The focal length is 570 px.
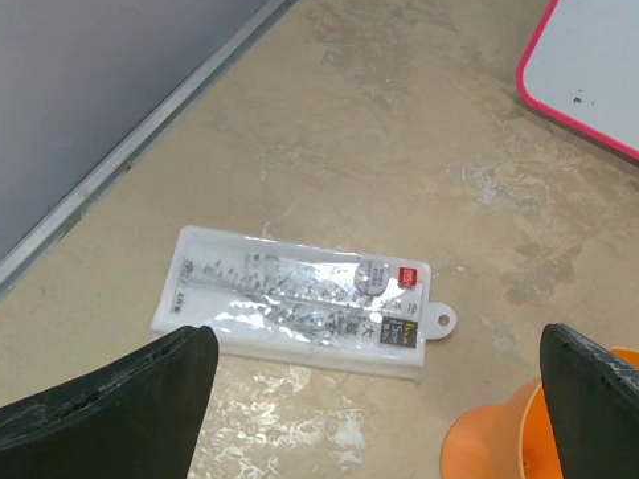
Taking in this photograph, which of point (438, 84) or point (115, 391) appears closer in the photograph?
point (115, 391)

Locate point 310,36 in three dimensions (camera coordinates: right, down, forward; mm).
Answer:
(-6, -167, 475)

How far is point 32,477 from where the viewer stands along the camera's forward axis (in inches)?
3.19

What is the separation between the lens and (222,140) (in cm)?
43.5

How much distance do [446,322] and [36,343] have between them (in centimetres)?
26.0

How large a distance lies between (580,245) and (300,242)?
20.8cm

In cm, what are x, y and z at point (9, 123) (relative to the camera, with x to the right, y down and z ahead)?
(-18.9, -7.1, 38.2)

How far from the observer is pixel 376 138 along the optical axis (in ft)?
1.438

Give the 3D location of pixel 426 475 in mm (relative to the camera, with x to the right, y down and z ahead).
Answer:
(67, 147, 346)

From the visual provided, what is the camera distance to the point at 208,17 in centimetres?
47.9

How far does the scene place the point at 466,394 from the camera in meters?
0.364

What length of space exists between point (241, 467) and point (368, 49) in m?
0.330

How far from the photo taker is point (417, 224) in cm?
41.1

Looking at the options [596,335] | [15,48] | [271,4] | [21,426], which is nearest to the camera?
[21,426]

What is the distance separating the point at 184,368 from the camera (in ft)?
0.432

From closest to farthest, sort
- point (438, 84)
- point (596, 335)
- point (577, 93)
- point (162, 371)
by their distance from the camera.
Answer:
point (162, 371)
point (596, 335)
point (577, 93)
point (438, 84)

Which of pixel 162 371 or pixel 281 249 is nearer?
pixel 162 371

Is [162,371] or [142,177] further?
[142,177]

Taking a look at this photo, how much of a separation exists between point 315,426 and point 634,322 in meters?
0.238

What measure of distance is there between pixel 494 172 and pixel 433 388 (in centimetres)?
17.3

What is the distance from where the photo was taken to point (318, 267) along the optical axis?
39.4 centimetres

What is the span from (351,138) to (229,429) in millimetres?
224

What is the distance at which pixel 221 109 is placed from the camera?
44.6 cm
